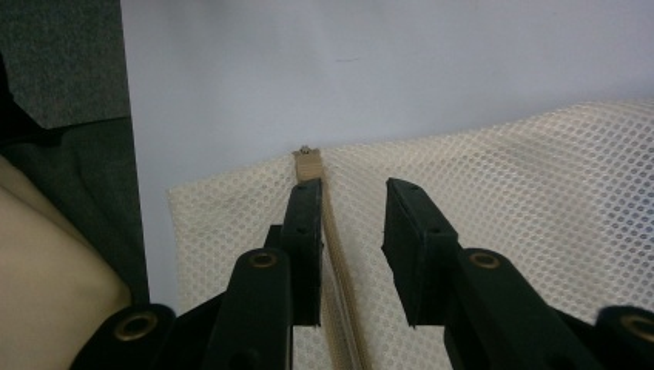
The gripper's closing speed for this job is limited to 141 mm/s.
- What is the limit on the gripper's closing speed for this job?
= The closing speed is limited to 141 mm/s.
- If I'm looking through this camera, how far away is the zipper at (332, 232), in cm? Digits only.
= 15.2
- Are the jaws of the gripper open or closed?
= The jaws of the gripper are open.
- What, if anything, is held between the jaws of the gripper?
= Nothing appears to be held
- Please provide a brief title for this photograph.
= Robot gripper above a mesh fabric item
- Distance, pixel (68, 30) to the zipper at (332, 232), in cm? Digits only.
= 106.3
